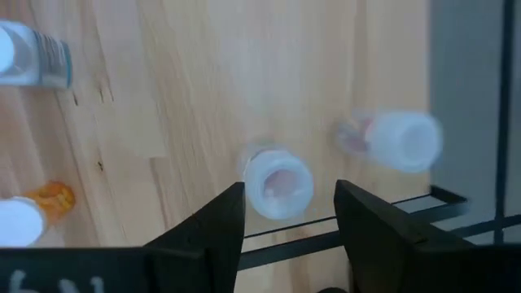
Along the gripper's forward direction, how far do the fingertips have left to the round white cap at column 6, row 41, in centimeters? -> roughly 11.2 centimeters
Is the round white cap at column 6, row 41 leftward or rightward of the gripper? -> left
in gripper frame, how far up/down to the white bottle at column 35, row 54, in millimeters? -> up 53 millimeters
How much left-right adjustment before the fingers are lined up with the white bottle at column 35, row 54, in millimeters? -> left 199 millimeters
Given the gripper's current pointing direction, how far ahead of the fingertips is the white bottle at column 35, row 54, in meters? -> roughly 0.132 meters
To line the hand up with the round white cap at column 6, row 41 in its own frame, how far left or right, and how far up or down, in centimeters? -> left 20.0 centimeters, up 6.2 centimeters
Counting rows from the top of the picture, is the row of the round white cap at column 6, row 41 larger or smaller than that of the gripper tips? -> smaller
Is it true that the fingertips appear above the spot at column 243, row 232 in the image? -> yes
